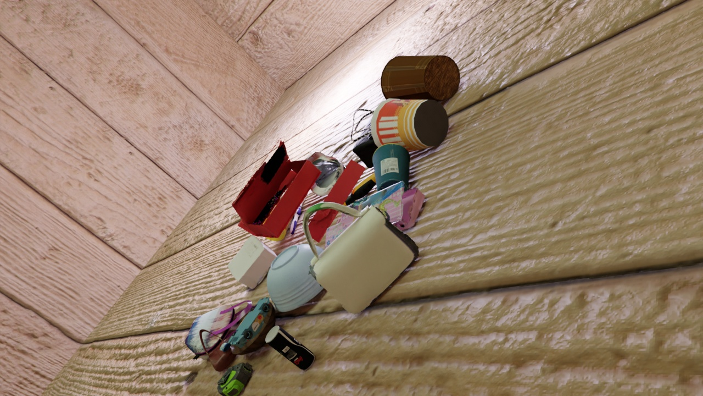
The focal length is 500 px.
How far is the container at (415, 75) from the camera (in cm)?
120.9
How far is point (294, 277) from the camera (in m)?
0.946
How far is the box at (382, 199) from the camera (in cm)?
94.8
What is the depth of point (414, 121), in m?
0.992
